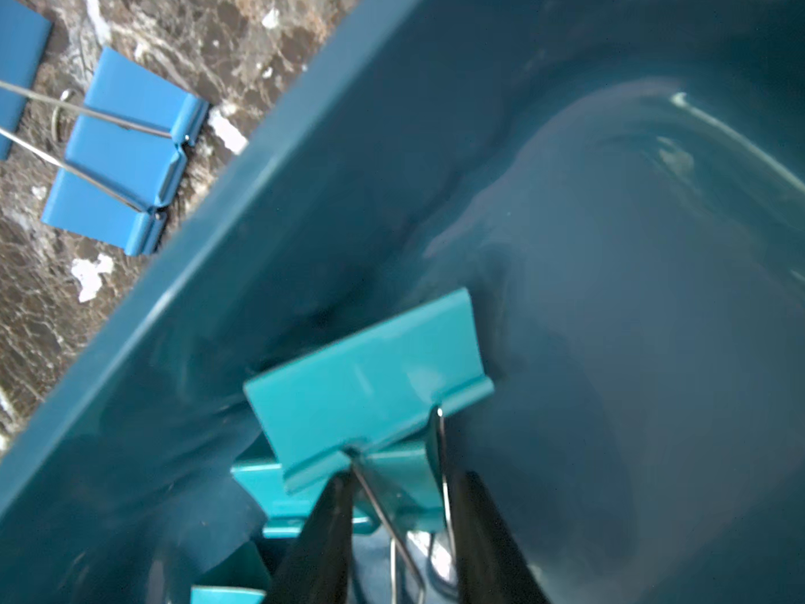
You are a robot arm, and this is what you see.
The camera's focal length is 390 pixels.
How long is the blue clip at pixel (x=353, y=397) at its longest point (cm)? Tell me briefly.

That's around 4.8 centimetres.

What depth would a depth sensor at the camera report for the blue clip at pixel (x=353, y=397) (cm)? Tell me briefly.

About 8.2 centimetres from the camera.

